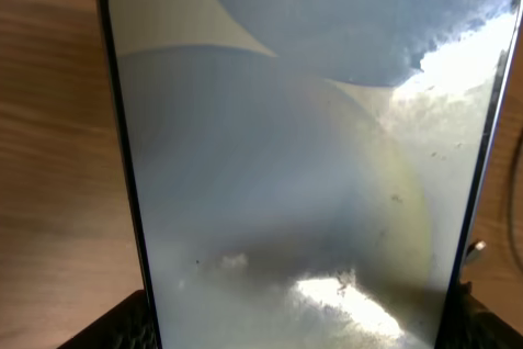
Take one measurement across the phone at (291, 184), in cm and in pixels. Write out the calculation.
True size ≈ 7.6 cm
Edge pixels: (127, 184), (479, 184)
Size in pixels = 479 - 127 = 352 px
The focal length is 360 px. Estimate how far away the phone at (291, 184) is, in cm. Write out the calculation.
Distance from the camera = focal length × true size / size in pixels = 360 × 7.6 / 352 = 7.8 cm
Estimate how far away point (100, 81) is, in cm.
22.1
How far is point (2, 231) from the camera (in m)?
0.232
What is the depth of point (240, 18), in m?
0.067
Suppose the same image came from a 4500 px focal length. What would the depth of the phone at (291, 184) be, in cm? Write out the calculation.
Distance from the camera = focal length × true size / size in pixels = 4500 × 7.6 / 352 = 97.2 cm
